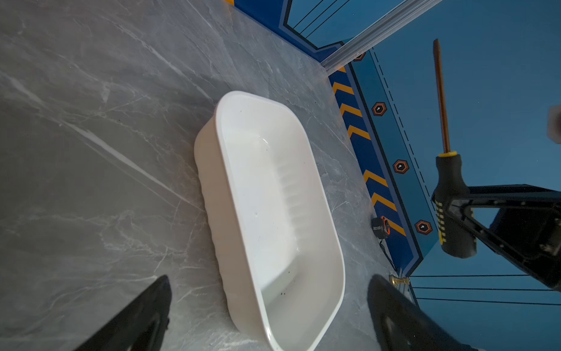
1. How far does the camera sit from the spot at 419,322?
7.0 centimetres.
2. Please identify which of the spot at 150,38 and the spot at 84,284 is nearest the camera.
The spot at 84,284.
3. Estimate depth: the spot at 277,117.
29.0 centimetres.
